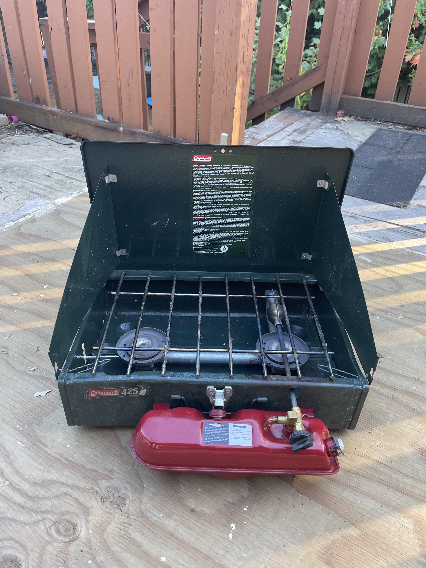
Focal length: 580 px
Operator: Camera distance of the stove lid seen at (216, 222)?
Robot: Approx. 998 millimetres
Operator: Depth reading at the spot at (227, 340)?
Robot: Approx. 966 millimetres
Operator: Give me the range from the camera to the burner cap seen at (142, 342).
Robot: Approx. 878 millimetres
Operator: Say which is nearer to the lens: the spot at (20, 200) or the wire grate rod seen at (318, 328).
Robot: The wire grate rod seen at (318, 328)
